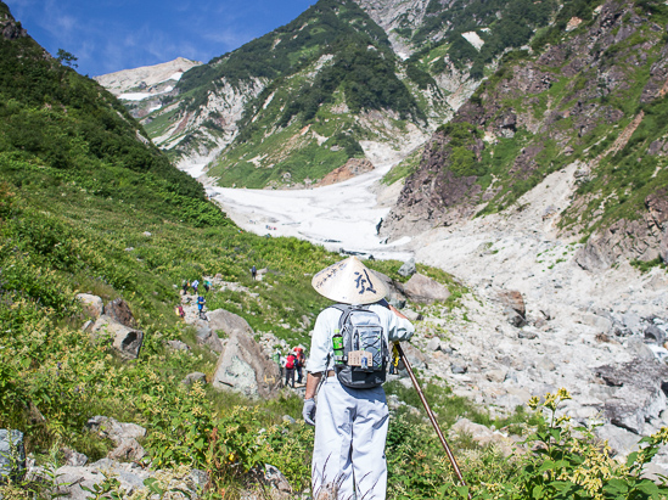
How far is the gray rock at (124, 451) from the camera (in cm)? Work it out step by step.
Edges: (108, 453), (145, 453)
Actual span ≈ 35.1 cm
Apparent span = 145 − 108 = 37 px
Focal length ≈ 430 px
Depth = focal length × actual span ÷ apparent span = 430 × 35.1 ÷ 37 = 407.9 cm
